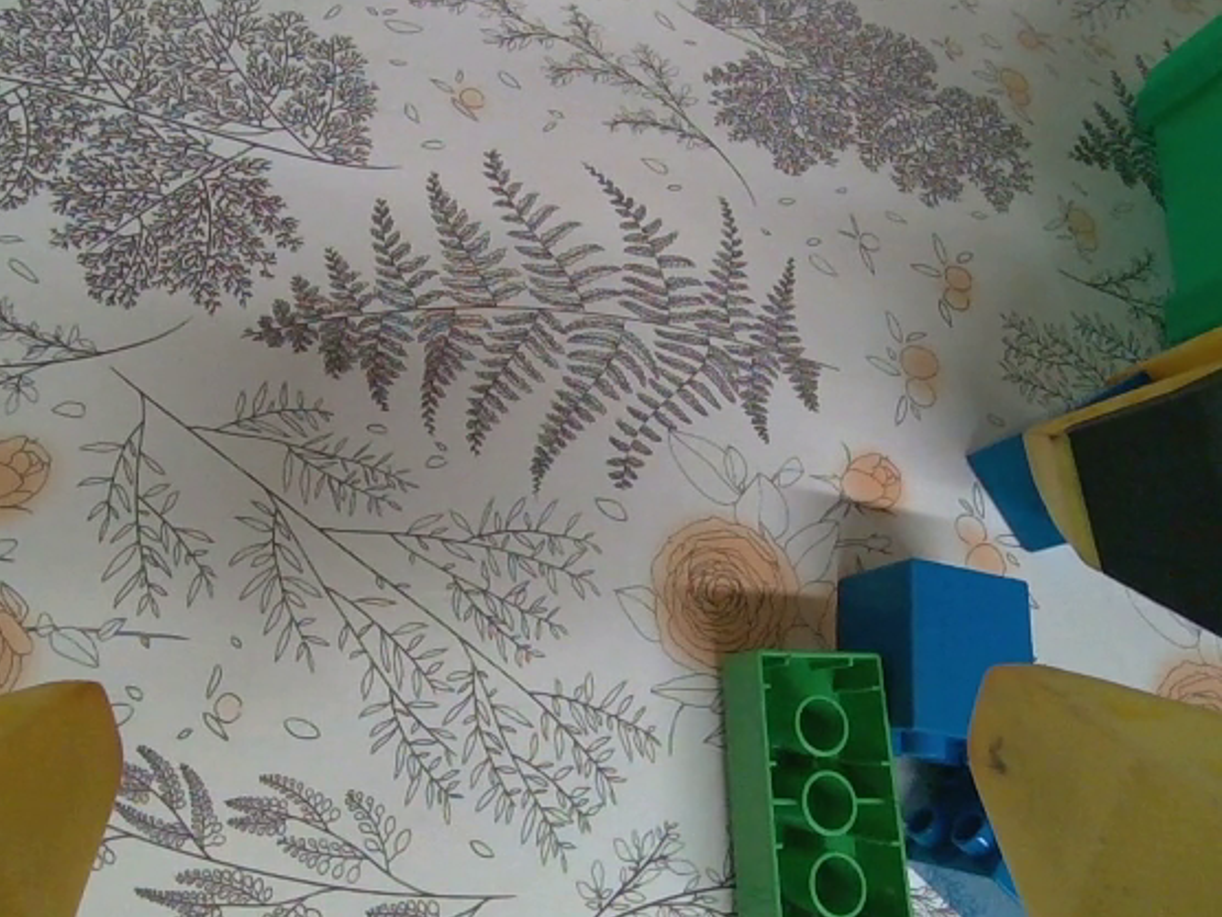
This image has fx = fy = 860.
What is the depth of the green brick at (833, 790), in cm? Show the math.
True span ≈ 3.7 cm
Endpoints: (729, 797), (895, 786)
Span in the image = √((895 − 729)² + (797 − 786)²) = 166 px
Distance from the camera = focal length × true span ÷ span in the image = 860 × 3.7 ÷ 166 = 19.2 cm
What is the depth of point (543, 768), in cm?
19.5
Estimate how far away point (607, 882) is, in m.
0.190
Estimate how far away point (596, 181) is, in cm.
25.6
